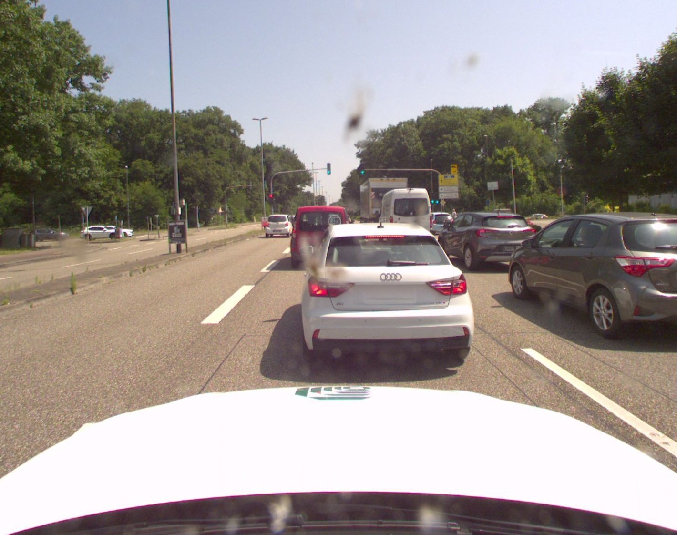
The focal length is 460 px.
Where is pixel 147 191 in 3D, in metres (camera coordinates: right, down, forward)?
(-31.22, -12.22, 73.31)

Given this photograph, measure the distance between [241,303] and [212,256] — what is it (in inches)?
386

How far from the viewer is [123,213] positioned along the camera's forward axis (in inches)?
2851

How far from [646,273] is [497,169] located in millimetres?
45117

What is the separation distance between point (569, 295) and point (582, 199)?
8167 centimetres

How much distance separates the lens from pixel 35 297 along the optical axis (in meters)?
8.06

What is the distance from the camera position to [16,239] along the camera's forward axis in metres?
35.7

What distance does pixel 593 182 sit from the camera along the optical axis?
82.6 ft

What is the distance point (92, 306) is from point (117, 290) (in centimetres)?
162

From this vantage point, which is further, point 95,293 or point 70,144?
point 70,144

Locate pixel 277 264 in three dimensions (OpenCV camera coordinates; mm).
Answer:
(-1867, -120, 14070)

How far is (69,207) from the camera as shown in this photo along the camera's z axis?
70.0m

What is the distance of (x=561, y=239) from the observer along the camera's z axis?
674 centimetres

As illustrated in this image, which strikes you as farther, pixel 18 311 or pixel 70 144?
pixel 70 144

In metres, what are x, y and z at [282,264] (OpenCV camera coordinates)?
(-1.72, -0.13, 14.02)

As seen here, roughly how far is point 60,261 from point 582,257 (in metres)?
22.2

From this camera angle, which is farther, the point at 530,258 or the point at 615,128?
the point at 615,128

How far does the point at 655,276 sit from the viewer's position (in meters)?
5.34

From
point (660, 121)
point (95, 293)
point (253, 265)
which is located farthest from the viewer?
point (660, 121)

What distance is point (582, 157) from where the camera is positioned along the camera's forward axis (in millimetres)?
23502

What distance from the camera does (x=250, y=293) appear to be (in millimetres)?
8974

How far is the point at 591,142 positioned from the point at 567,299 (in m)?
22.9

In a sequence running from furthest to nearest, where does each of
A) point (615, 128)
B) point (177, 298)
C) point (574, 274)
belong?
1. point (615, 128)
2. point (177, 298)
3. point (574, 274)
